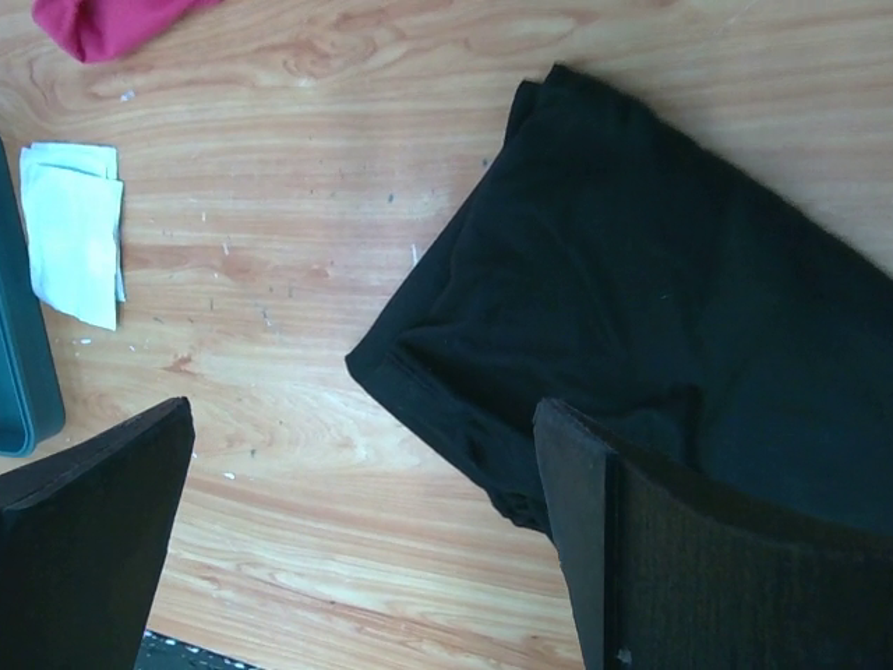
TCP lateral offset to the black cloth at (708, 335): right: 11.5 cm
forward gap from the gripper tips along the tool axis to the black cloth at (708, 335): 4.9 cm
